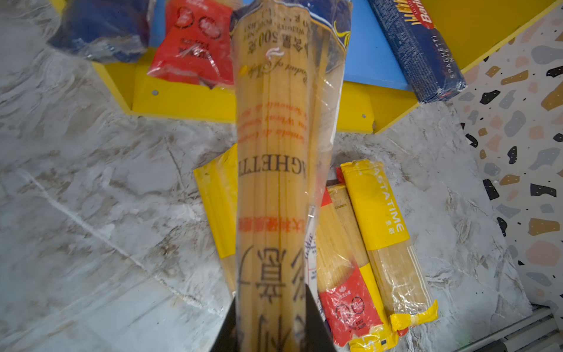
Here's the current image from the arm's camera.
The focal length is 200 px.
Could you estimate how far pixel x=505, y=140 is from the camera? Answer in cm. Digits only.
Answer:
57.1
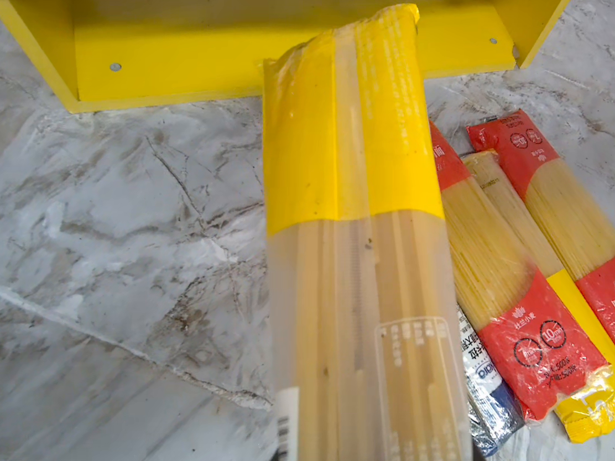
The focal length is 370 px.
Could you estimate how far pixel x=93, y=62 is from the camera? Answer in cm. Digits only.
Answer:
40.4
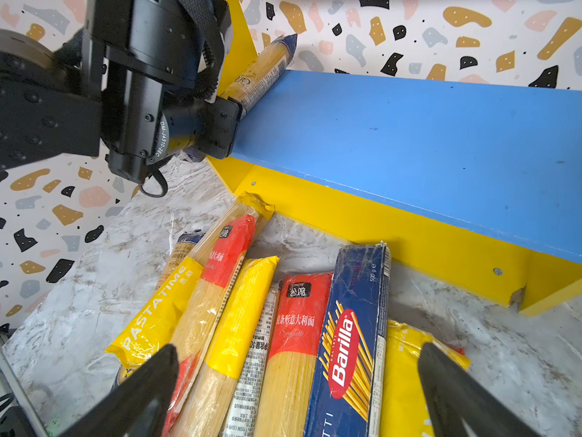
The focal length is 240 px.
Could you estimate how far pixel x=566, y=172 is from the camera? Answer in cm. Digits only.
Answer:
21.8
